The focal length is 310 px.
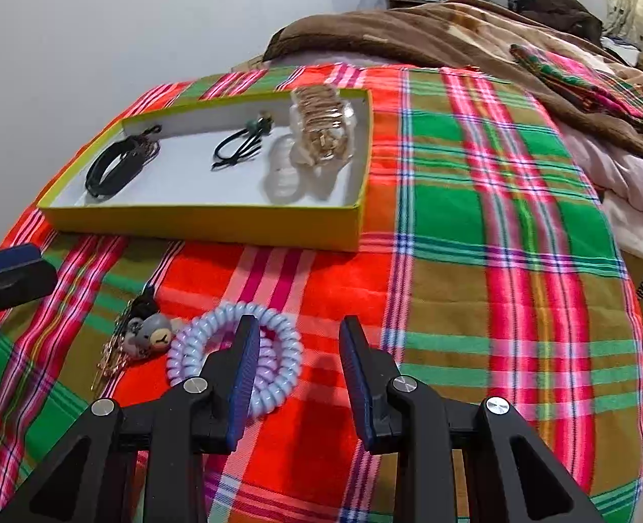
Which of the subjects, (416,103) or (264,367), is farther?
(416,103)

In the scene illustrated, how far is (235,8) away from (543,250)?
1266 millimetres

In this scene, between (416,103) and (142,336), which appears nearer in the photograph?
(142,336)

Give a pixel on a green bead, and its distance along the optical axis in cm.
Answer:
[253, 126], 25.0 cm

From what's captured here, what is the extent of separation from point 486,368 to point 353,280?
0.08 meters

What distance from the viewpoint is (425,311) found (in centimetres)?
14.4

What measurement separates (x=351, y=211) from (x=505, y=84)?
337mm

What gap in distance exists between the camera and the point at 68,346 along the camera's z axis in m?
0.14

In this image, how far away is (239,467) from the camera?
10.6cm

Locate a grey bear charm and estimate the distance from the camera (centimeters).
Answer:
(154, 336), 13.1 centimeters

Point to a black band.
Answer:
(111, 170)

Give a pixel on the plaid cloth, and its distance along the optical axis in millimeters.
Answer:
[477,221], 172 millimeters

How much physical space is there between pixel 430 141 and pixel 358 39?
31.0cm

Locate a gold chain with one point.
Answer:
(109, 359)

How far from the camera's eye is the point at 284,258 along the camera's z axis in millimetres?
171

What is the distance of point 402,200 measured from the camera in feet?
0.61

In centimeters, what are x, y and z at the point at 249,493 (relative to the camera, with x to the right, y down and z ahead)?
(-2.7, 9.4, 9.8)

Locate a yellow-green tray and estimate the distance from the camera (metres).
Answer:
(218, 224), 0.165 metres

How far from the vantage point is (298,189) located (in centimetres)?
20.3

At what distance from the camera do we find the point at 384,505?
9.3 cm

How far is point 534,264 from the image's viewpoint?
15.0cm

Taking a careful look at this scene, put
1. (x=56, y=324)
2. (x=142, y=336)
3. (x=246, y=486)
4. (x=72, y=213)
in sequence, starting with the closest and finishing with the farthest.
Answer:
(x=246, y=486) < (x=142, y=336) < (x=56, y=324) < (x=72, y=213)

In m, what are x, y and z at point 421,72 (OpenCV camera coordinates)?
(0.130, -0.232, 0.324)
